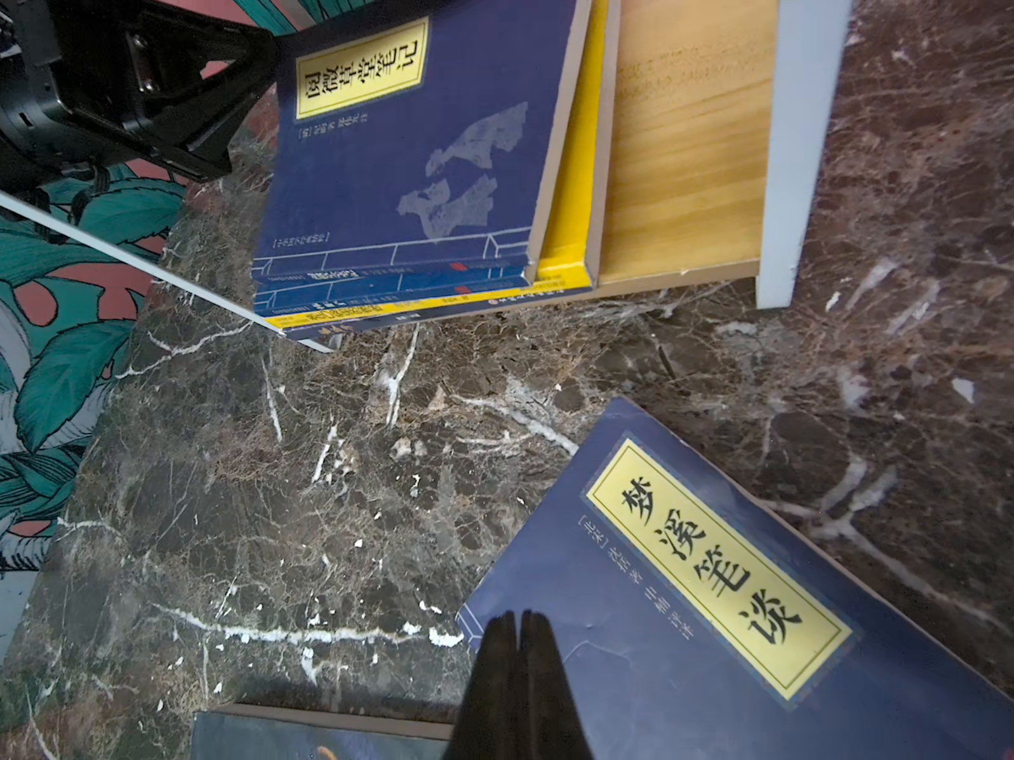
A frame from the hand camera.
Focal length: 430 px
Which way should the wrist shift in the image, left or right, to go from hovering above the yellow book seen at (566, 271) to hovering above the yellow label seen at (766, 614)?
right
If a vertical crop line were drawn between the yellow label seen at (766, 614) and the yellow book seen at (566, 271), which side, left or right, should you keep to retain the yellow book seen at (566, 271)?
left
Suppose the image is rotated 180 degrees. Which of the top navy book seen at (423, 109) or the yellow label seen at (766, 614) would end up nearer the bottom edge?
the top navy book
